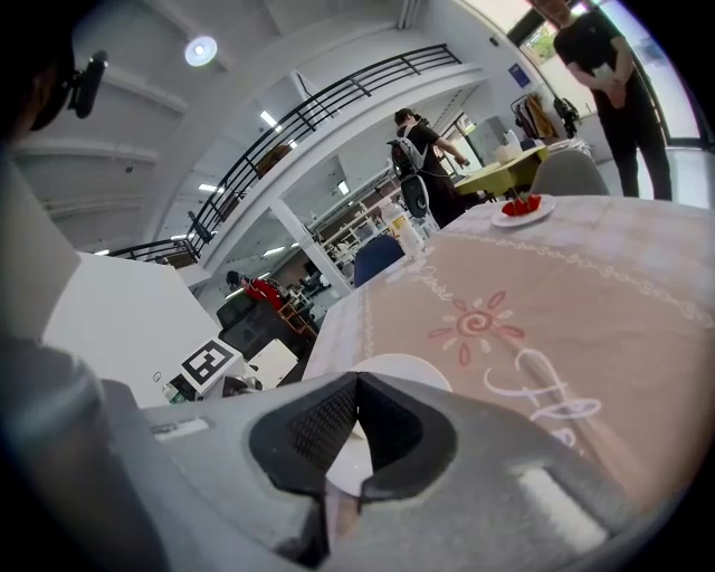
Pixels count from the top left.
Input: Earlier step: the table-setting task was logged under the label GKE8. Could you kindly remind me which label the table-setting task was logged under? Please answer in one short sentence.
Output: The table-setting task was logged under the label GKE8.
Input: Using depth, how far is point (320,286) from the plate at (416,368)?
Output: approximately 4.27 meters
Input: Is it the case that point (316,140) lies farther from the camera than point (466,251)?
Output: yes
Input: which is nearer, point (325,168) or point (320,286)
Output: point (325,168)
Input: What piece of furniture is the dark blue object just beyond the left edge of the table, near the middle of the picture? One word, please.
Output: Chair
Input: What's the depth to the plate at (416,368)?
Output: approximately 0.18 meters
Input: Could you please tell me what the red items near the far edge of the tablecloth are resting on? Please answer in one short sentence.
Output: The red items are resting on a white plate.
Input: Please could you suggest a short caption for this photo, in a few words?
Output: Gripper over a table in a bright workshop
